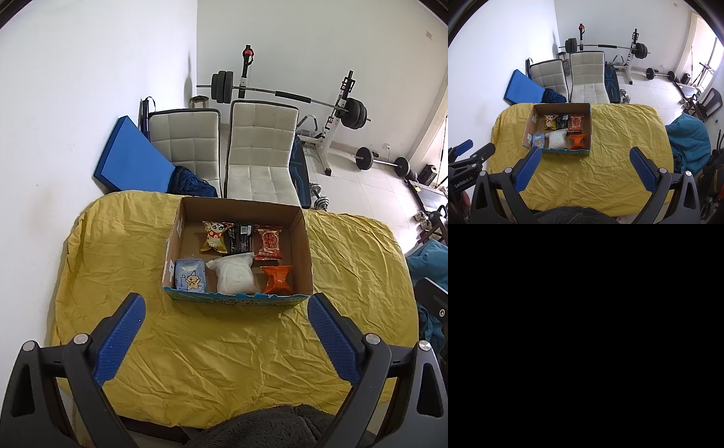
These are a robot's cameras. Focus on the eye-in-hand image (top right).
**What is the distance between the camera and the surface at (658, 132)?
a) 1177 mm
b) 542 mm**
b

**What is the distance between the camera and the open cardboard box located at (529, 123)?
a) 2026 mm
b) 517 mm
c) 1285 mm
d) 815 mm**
b

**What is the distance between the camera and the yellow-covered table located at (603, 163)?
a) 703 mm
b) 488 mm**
b

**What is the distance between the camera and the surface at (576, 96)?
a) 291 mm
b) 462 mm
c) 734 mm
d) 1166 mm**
d

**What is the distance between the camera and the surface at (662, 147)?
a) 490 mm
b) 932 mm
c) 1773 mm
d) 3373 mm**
a

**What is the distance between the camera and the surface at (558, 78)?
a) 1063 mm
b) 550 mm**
a

